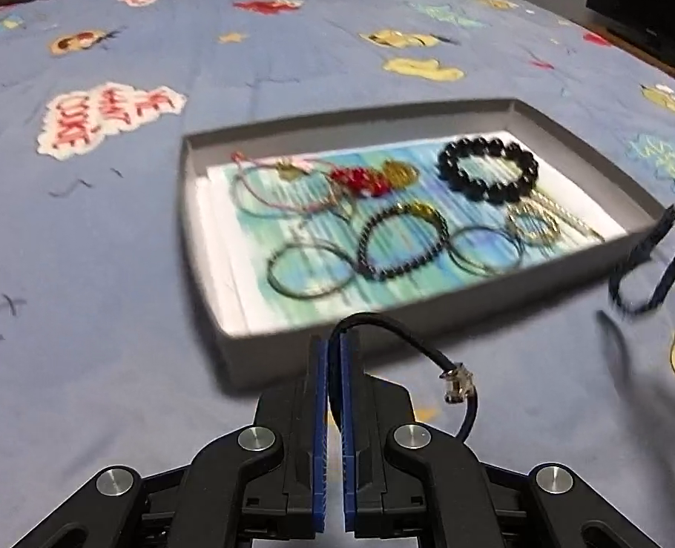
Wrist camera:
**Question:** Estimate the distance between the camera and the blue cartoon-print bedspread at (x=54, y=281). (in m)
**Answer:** 0.229

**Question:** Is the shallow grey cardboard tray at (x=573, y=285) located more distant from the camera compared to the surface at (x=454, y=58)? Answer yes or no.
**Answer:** no

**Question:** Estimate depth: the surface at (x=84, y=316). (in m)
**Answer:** 0.214

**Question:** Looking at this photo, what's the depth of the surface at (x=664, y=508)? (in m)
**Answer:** 0.161

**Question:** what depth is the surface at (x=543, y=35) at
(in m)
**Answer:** 0.734

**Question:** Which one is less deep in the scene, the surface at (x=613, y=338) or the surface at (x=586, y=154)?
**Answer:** surface at (x=613, y=338)

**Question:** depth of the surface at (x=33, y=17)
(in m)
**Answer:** 0.639

